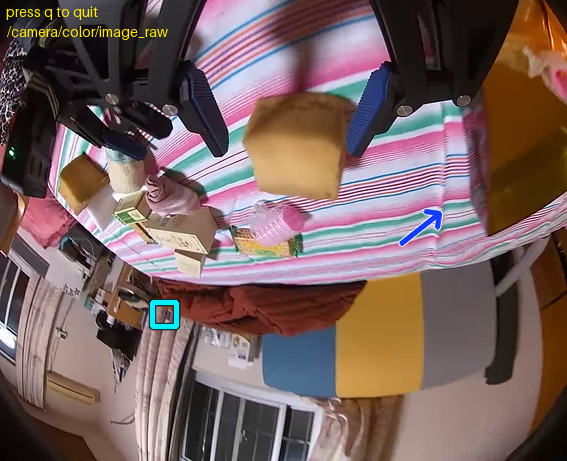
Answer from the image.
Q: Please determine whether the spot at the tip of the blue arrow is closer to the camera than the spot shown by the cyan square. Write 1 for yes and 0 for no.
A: 1
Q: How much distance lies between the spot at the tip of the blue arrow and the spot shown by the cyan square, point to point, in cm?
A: Estimated: 179.6 cm.
